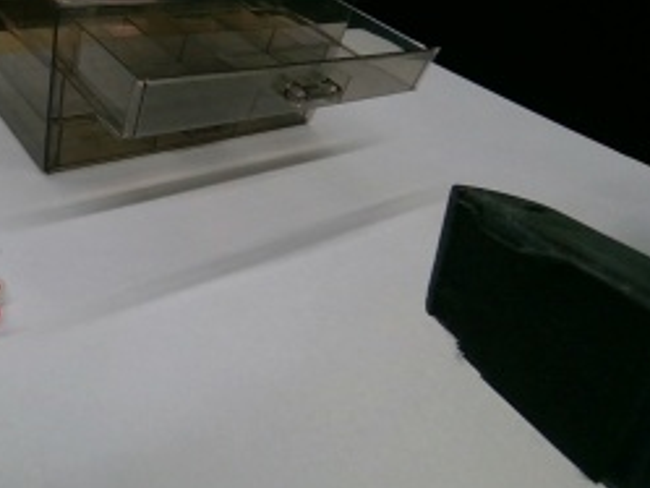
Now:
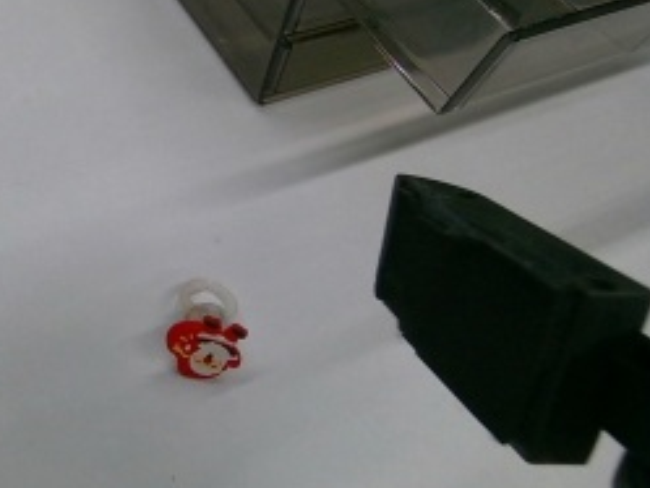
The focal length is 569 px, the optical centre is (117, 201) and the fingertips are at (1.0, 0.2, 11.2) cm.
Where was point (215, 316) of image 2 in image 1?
out of view
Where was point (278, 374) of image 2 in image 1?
[35, 330]
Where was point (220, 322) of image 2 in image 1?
out of view
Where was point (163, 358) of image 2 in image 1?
out of view
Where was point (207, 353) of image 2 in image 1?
out of view
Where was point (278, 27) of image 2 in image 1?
[46, 111]
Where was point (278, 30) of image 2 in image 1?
[46, 113]
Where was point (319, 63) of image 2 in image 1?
[87, 144]
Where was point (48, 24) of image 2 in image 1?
out of view
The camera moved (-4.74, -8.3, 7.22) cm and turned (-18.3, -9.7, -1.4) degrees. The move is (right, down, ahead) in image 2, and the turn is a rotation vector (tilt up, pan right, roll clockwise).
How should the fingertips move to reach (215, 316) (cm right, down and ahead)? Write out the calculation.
Same point in image 1: out of view, so can't triangulate
Estimated depth ≈ 17.4 cm
Right of the camera = (x - centre x) · depth / focal length = (215 - 117) · 17.4 / 569 = 3.0 cm
Down from the camera = (y - centre y) · depth / focal length = (316 - 201) · 17.4 / 569 = 3.5 cm
From the fingertips = (right, down, depth) - fingertips = (3.0, 3.5, 17.4) - (1.0, 0.2, 11.2) = (2.0, 3.3, 6.2) cm
Between the fingers? no
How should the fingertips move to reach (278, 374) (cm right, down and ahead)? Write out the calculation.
Same point in image 1: (35, 330)
Lens distortion: small
Without the rotation = (35, 330) rotated by (18.3, 9.7, 1.4) degrees = (133, 144)
Shift in y = 144 - 374 = -230 px
Pixels from centre = 144 - 201 = -57 px
Depth = (focal length · move down - pixels from centre · move ahead) / shift = (569 · (-8.3) - (-57) · 7.22) / (-230) = (-4722.7 - (-411.54)) / (-230) = -4311.16 / (-230) = 18.7 cm
Right of the camera = (x - centre x) · depth / focal length = (278 - 117) · 18.7 / 569 = 5.3 cm
Down from the camera = (y - centre y) · depth / focal length = (374 - 201) · 18.7 / 569 = 5.7 cm
From the fingertips = (right, down, depth) - fingertips = (5.3, 5.7, 18.7) - (1.0, 0.2, 11.2) = (4.3, 5.5, 7.5) cm
Between the fingers? no
